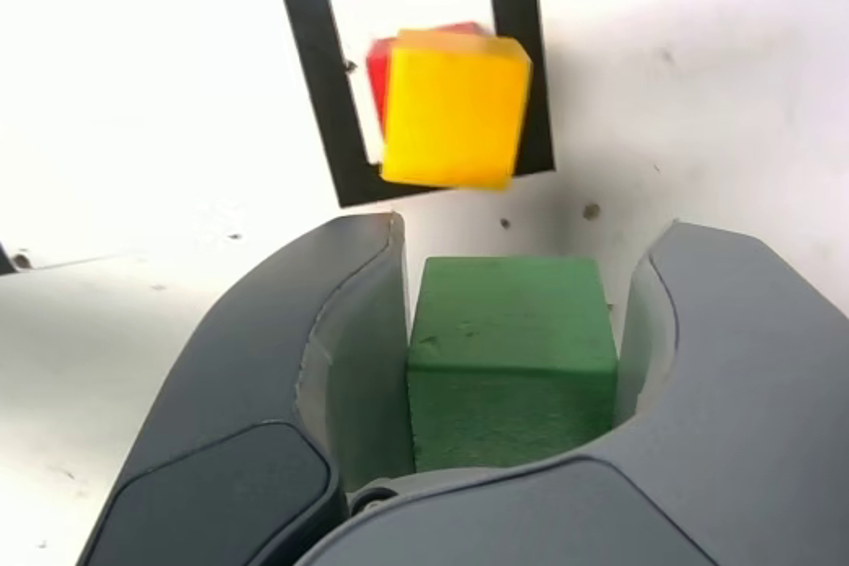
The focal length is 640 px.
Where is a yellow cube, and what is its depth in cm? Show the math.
Location: (459, 87)
Edges: (387, 104), (523, 117)
Apparent size = sqrt((523 - 387)^2 + (117 - 104)^2) = 137 px
Physical size ≈ 4.0 cm
Depth = focal length * physical size / apparent size = 640 * 4.0 / 137 = 18.7 cm
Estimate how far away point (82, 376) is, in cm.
34.7
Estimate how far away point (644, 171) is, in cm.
27.6
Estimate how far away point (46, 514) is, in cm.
40.6
